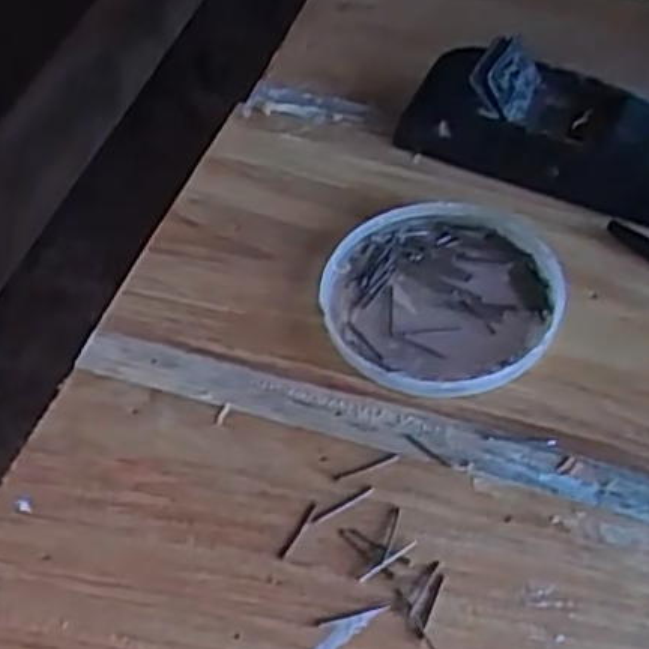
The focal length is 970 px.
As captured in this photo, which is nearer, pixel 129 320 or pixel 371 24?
pixel 129 320

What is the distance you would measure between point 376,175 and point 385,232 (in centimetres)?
5.6

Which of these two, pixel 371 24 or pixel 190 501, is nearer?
pixel 190 501

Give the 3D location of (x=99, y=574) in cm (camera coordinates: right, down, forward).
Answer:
(-9.9, 11.0, 42.6)

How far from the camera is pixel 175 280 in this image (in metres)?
0.538

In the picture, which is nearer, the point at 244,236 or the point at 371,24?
the point at 244,236

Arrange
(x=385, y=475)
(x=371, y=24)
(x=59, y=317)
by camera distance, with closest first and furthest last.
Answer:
(x=385, y=475), (x=371, y=24), (x=59, y=317)

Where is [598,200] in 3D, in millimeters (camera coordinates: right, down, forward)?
(151, -68, 539)

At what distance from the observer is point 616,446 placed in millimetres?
448

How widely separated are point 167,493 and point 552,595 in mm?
180

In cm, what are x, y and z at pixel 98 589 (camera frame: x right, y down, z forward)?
(-9.9, 11.6, 42.2)

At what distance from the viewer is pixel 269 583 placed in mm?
417

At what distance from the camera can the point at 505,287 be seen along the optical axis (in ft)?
1.686

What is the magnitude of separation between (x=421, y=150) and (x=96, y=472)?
26.7cm

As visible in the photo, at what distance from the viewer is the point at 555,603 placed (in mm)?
400

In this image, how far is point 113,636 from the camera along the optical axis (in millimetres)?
406

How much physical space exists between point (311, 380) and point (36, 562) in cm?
15.4

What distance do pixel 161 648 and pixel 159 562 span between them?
0.040m

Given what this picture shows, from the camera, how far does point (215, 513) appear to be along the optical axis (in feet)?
1.449

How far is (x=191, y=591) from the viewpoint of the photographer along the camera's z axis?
16.45 inches

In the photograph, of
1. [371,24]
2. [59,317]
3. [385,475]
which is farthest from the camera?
[59,317]

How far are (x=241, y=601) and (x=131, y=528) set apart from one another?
0.210 ft

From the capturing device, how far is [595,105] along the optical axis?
1.804 feet
